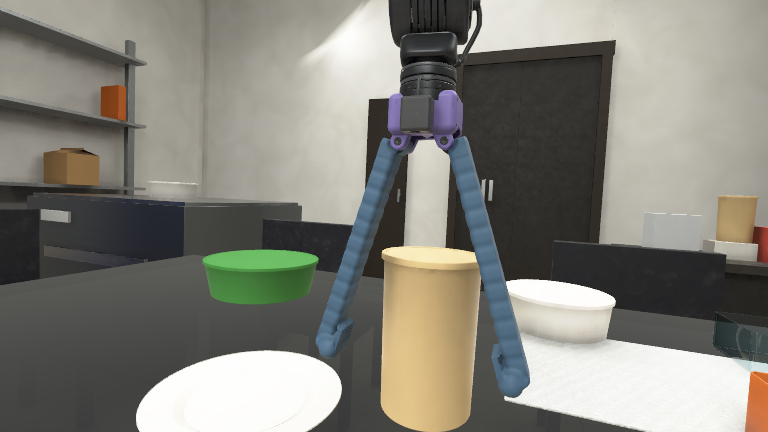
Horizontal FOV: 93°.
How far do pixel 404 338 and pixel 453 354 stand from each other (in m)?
0.06

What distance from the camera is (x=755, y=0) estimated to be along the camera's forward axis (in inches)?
97.77

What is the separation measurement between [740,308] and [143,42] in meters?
4.75

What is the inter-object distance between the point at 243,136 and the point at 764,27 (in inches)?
173.08

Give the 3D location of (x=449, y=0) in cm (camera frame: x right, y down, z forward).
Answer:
(6.7, -21.9, 37.2)

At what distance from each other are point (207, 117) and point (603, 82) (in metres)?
3.92

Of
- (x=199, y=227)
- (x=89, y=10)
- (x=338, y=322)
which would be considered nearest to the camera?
(x=338, y=322)

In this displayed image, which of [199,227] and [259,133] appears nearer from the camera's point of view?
[199,227]

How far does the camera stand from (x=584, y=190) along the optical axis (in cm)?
282.9

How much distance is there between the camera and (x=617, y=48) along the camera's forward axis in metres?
2.77

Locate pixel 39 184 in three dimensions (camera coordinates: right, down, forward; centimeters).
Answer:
(-239.8, -21.9, 254.5)

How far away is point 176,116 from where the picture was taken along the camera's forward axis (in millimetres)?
3854

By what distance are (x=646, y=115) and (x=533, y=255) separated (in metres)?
1.32

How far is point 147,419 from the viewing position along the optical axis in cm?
43.8

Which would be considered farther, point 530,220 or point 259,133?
point 259,133

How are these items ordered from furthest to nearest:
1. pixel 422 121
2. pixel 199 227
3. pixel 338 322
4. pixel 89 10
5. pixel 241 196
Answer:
pixel 241 196 > pixel 89 10 > pixel 199 227 > pixel 338 322 > pixel 422 121

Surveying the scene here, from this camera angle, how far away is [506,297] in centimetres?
38.0

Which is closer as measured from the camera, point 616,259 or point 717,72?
point 616,259

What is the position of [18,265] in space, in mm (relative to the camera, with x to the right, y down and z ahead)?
(-1622, 220, 1622)

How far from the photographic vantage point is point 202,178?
4208mm

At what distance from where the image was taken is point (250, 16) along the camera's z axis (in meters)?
3.91

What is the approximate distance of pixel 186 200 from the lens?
1993mm

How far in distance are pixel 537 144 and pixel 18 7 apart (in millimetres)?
3964
